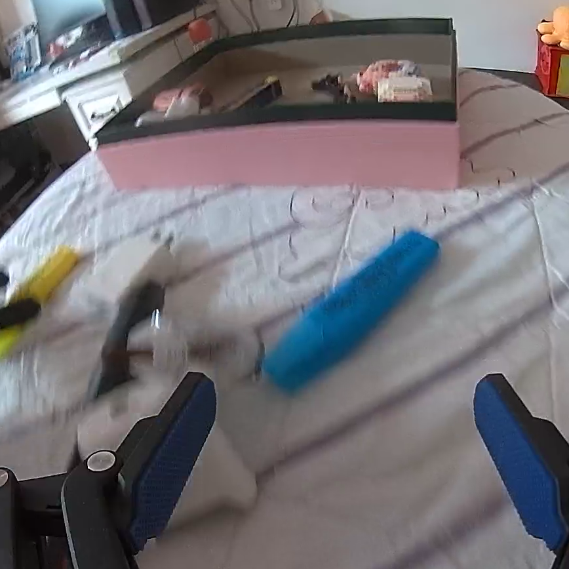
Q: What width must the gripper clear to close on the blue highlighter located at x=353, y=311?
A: 1.1 inches
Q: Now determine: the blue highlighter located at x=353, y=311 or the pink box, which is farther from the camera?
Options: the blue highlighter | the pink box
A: the pink box
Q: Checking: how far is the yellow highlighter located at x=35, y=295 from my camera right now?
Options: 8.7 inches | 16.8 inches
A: 8.7 inches
